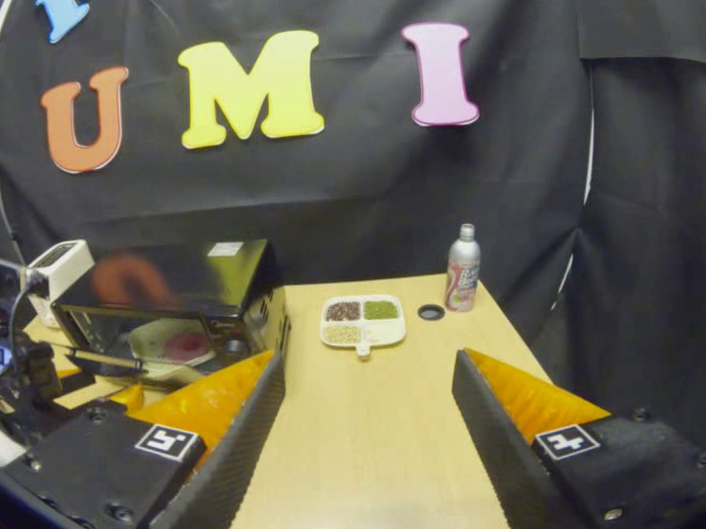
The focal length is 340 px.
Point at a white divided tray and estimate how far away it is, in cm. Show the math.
Position in the image: (358, 334)
Edge pixels: (319, 328), (404, 325)
Span in pixels = √((404 − 319)² + (328 − 325)²) = 85 px
True span ≈ 15.9 cm
Distance from the camera = focal length × true span / span in pixels = 340 × 15.9 / 85 = 63.6 cm
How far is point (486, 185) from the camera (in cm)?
78.9
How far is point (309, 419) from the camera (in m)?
0.41
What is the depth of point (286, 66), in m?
0.66
